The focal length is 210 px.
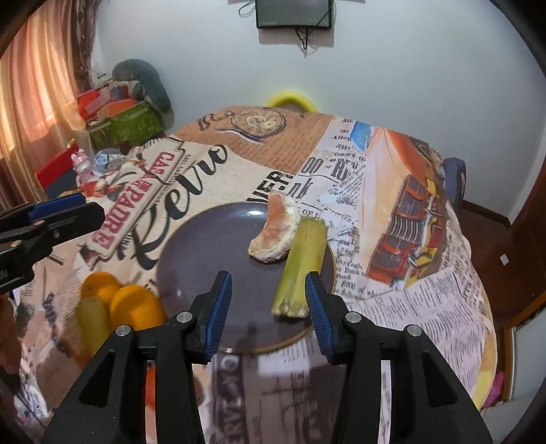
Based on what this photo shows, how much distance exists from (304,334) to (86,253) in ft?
1.051

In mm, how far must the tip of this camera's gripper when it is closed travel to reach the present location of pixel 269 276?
98

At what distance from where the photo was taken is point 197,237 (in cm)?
25.4

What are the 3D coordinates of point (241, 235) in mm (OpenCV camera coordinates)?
(-31, 12, 263)

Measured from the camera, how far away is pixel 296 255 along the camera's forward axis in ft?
0.651

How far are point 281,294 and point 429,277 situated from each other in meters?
0.195

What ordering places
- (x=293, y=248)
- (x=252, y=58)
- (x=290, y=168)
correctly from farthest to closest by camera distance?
(x=252, y=58), (x=290, y=168), (x=293, y=248)

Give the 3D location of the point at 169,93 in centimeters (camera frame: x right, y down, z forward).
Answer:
(-70.9, -96.6, 119.2)

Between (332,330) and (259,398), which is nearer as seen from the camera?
(332,330)

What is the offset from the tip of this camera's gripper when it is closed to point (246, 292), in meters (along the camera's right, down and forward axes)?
(-0.022, 0.032, 0.083)

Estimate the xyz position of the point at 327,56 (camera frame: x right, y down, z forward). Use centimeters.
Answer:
(32.6, -91.3, 83.1)

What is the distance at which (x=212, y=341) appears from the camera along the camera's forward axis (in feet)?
0.228

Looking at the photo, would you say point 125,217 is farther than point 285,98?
No

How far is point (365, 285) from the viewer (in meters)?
0.210

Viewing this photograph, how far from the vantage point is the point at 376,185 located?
0.320 meters

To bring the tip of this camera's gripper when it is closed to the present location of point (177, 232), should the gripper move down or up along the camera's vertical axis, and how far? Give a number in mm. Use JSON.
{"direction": "up", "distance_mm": 29}

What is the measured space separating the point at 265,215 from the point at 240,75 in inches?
46.69

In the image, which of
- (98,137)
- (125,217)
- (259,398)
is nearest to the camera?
(259,398)

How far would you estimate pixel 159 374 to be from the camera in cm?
4.6

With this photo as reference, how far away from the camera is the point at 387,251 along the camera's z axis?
237mm

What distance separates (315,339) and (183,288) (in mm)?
146

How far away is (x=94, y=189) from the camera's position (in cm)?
30.1

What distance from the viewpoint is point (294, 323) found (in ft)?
0.584

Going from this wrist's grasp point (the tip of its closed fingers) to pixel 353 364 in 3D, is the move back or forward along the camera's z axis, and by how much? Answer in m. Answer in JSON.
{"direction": "back", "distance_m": 0.077}

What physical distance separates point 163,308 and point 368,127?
539 mm

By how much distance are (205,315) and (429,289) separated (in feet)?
0.829

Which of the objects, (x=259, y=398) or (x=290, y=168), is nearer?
(x=259, y=398)
